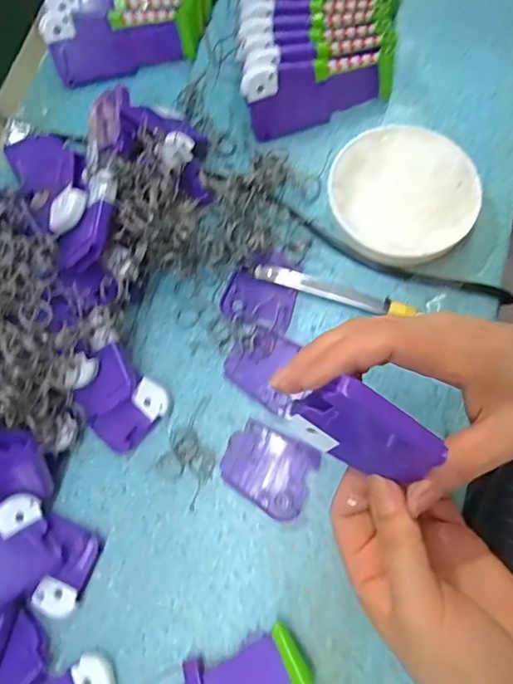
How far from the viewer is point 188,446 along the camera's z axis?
1.125ft

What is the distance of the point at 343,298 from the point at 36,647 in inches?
11.69

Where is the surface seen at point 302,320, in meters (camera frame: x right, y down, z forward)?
(0.034, -0.015, 0.365)

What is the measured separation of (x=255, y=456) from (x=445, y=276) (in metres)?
0.187

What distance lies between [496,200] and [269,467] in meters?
0.262

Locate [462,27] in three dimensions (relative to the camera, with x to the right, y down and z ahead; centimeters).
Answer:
(17.8, -27.0, 42.9)

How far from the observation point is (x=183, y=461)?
1.119ft

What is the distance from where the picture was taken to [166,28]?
0.409m

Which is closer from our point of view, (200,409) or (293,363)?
(293,363)

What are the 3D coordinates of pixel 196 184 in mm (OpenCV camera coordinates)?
(-43, -111, 353)

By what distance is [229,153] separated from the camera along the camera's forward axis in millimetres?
404

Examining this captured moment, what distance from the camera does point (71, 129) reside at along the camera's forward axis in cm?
42.1

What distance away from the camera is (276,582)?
1.050 ft

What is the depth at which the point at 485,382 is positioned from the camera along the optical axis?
217 millimetres

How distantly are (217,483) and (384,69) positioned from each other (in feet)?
1.107

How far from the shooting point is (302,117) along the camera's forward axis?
0.399 metres

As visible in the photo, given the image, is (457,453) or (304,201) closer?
(457,453)

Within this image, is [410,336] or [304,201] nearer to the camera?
[410,336]

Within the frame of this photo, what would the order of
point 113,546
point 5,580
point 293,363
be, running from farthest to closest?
point 113,546 → point 5,580 → point 293,363

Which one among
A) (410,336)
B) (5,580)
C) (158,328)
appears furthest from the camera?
(158,328)

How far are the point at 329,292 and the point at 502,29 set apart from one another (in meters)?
0.289

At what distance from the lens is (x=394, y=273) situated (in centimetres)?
36.5

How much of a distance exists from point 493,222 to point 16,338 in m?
0.338
